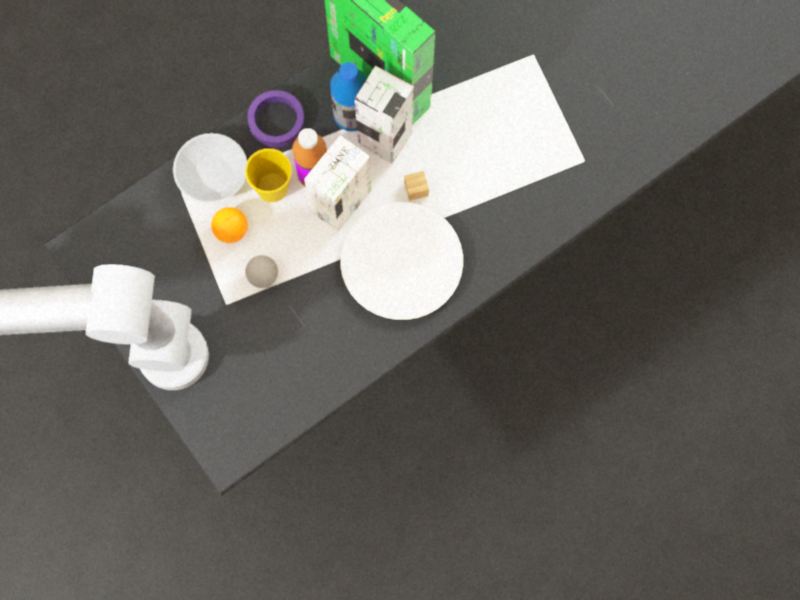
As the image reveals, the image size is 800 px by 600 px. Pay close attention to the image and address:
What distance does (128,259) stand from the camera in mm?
2438

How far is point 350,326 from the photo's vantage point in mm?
2408

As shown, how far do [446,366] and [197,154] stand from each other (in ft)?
2.761

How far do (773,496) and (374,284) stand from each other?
43.38 inches

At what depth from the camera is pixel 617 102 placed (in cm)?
251.5

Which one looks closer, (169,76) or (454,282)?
(454,282)

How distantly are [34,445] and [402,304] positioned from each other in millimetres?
1036

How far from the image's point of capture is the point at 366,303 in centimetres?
240.0

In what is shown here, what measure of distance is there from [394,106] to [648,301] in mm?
1032

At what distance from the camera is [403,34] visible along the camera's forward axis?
7.256 feet

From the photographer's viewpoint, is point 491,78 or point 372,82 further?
point 491,78

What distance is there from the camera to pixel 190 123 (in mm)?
3199

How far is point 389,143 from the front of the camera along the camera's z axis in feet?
7.852

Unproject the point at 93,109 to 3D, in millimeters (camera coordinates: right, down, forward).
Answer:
(-700, -435, 3207)

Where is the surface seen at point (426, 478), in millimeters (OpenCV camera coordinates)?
(56, 380, 2992)

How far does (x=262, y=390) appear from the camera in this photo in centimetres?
237.9

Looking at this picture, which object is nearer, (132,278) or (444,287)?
(132,278)
